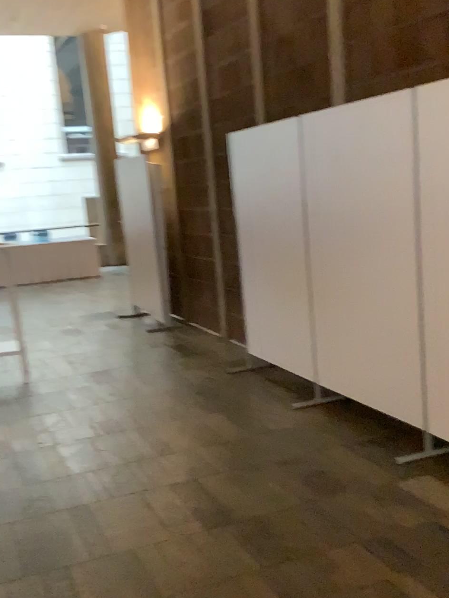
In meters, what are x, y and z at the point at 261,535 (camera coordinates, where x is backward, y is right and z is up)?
(-3.31, 0.16, -1.04)

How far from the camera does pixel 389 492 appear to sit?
3630 millimetres

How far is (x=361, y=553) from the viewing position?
3.07 m

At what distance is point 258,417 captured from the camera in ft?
16.3

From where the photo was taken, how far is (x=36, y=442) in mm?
4817

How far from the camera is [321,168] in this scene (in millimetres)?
4706

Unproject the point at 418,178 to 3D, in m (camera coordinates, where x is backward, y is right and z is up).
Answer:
(-3.81, 0.97, 0.60)

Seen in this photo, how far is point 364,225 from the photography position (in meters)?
4.33

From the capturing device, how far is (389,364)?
4312 mm

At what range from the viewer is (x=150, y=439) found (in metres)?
4.72

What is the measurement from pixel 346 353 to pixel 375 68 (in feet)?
5.64

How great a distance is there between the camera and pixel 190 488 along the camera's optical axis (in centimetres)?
390

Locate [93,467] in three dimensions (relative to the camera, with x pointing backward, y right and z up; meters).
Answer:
(-4.32, -0.74, -0.96)
